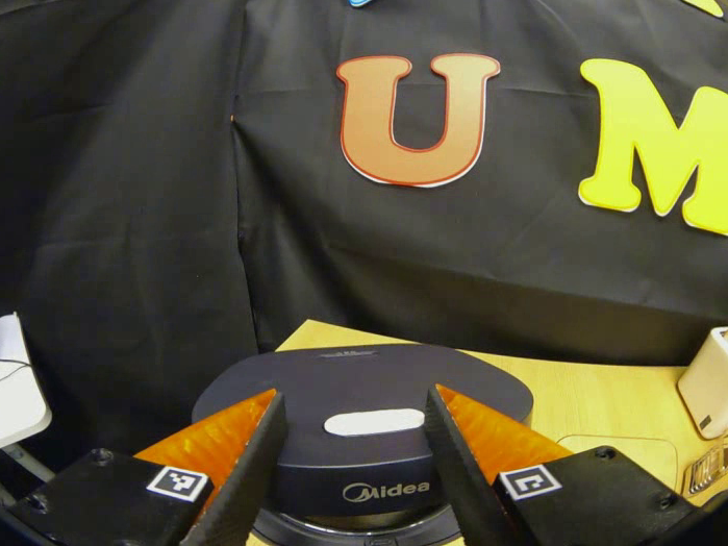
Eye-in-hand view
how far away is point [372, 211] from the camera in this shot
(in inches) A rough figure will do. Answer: Approx. 24 in
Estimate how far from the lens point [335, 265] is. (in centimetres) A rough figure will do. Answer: Approx. 68 cm
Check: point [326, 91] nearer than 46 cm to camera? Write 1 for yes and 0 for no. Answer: 0
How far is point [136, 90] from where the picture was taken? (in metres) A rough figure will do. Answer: Approx. 0.48 m
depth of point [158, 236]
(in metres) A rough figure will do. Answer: Approx. 0.64 m
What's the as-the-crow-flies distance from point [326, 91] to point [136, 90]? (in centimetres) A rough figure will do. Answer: Approx. 43 cm
